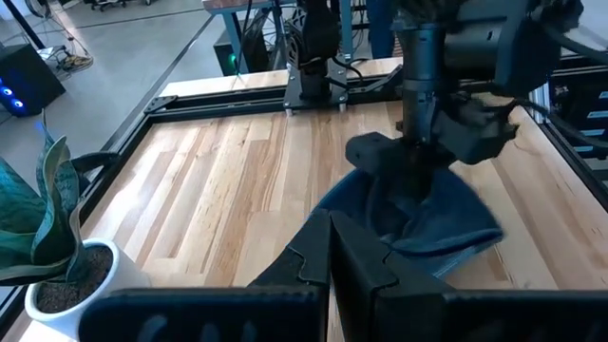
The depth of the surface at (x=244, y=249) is 40.8 cm.
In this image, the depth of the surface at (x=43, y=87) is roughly 307.4 cm.
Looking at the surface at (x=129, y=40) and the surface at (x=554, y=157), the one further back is the surface at (x=129, y=40).
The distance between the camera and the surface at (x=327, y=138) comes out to 55.1 cm.
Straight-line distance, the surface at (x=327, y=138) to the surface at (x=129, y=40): 466.1 cm.
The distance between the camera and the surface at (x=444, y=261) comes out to 32.8 cm.
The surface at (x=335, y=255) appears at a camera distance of 8.7 cm.
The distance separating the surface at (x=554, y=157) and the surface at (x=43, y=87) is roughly 409.2 cm.
